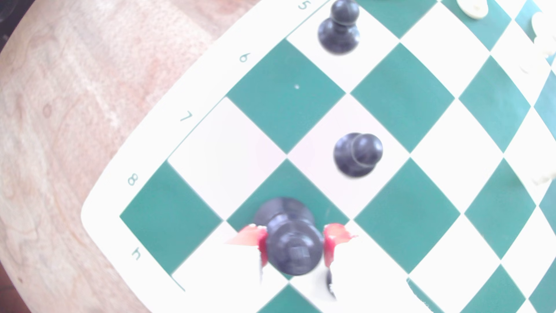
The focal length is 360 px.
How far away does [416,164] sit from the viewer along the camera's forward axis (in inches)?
5.73

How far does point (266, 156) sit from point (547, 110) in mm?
155

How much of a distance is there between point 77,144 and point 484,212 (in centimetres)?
20.1

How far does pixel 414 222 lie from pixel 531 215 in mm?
72

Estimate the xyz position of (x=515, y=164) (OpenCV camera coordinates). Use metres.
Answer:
(0.111, 0.000, 0.144)

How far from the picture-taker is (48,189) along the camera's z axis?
149mm

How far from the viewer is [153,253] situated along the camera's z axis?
0.146 meters

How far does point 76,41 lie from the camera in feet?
0.498

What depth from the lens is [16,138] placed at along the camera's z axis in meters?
0.150

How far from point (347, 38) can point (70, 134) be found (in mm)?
143

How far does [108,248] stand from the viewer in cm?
14.6

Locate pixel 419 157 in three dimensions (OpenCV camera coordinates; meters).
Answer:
(0.054, -0.003, 0.146)

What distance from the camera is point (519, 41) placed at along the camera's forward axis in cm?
14.8

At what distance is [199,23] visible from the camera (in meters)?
0.151

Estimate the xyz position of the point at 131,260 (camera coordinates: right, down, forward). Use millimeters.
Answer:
(-75, 45, 146)

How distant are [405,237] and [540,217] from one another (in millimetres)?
85

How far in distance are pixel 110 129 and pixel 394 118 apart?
0.130 m

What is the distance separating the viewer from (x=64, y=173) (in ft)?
0.488
